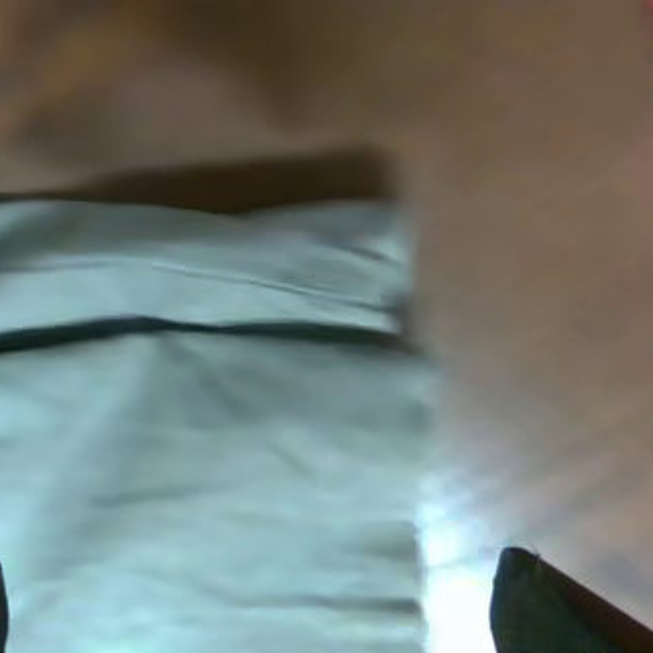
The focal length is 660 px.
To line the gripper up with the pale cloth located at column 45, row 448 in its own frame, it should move 5.4 cm left and 2.4 cm down.
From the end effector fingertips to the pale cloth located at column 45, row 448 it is 10.0 cm.
